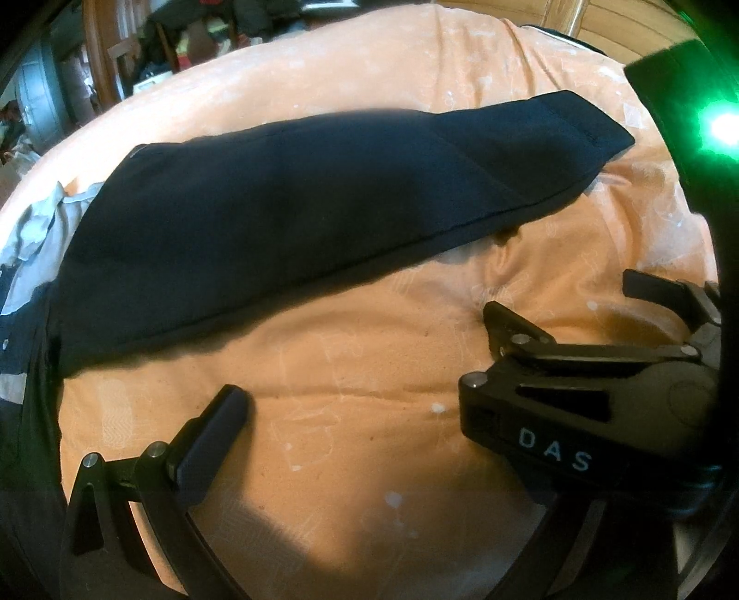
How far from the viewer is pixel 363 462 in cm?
9.6

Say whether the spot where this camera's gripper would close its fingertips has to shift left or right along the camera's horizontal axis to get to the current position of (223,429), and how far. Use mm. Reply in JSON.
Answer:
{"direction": "left", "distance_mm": 51}

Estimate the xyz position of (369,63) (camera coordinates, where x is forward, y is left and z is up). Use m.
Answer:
(0.199, -0.002, 0.235)

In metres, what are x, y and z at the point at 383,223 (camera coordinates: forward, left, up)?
(0.122, -0.007, 0.037)

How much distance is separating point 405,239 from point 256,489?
12.3 centimetres

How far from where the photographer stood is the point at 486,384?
7.3 centimetres

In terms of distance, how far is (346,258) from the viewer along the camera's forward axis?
4.70 inches

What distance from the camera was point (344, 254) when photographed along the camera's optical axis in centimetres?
12.0

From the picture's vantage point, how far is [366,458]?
0.097 m

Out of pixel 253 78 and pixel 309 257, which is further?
pixel 253 78

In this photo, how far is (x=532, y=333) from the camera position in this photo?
0.283 ft

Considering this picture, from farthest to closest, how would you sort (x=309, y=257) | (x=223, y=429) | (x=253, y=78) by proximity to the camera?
1. (x=253, y=78)
2. (x=309, y=257)
3. (x=223, y=429)

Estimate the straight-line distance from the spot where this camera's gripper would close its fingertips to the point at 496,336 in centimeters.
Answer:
6.2

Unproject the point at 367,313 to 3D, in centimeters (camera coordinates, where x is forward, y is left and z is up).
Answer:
(11.5, 0.0, -0.3)

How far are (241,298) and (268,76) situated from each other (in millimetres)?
247

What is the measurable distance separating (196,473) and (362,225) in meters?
0.116

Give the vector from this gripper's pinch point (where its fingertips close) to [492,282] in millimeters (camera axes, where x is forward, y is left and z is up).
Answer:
(-10, -57, 46)

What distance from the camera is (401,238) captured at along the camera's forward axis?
12.1 centimetres

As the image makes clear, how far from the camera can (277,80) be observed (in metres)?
0.194

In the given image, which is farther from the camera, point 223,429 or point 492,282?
point 492,282

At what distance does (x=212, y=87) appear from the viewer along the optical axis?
20.7cm

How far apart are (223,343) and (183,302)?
28 millimetres

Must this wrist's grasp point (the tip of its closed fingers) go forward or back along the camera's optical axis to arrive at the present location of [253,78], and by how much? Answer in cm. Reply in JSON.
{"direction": "forward", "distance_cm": 7.4}

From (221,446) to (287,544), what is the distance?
4.7cm

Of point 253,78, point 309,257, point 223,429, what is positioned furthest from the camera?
point 253,78

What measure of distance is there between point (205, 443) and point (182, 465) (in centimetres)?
1.3
